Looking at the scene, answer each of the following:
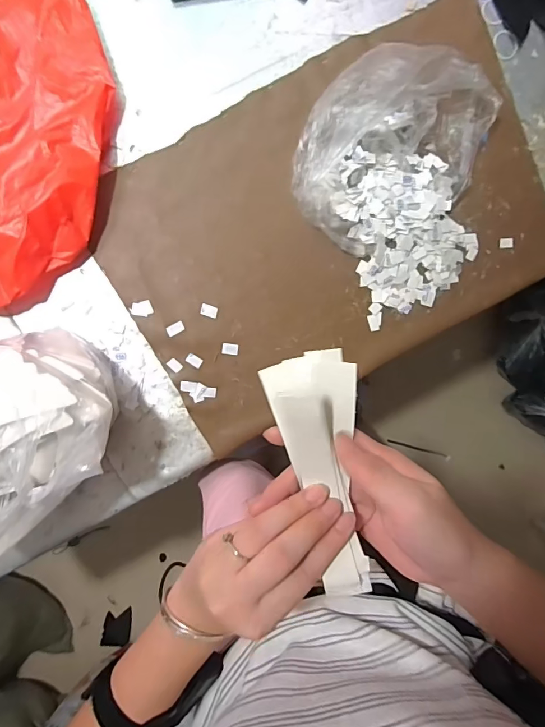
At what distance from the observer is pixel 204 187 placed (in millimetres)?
672

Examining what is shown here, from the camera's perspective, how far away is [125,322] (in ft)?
2.178

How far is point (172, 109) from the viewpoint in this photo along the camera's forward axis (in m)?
0.667

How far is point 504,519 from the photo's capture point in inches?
63.19

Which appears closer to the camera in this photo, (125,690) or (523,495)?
(125,690)

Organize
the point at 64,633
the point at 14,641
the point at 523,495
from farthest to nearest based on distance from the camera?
the point at 523,495 > the point at 64,633 > the point at 14,641

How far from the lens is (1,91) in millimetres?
633

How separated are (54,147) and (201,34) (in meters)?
0.282

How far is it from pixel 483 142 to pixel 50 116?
662 millimetres

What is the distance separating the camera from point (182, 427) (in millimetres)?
673

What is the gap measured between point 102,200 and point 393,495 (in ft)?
2.007

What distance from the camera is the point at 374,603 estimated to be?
332 mm

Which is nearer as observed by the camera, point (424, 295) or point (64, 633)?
point (424, 295)

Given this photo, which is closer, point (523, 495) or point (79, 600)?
point (79, 600)

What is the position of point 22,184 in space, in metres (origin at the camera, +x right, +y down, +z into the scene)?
(-0.340, -0.242, 0.600)

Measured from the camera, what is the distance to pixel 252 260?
0.690 meters

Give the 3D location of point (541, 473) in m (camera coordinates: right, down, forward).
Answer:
(0.981, 0.404, 1.511)

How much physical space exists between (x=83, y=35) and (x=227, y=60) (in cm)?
20.0

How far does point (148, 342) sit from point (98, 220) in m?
0.193

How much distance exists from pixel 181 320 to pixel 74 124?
296 mm

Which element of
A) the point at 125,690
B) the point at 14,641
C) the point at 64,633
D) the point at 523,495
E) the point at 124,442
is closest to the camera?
the point at 125,690

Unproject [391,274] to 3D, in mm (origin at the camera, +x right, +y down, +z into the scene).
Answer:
(193, -143, 694)

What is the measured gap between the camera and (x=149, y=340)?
0.667 m
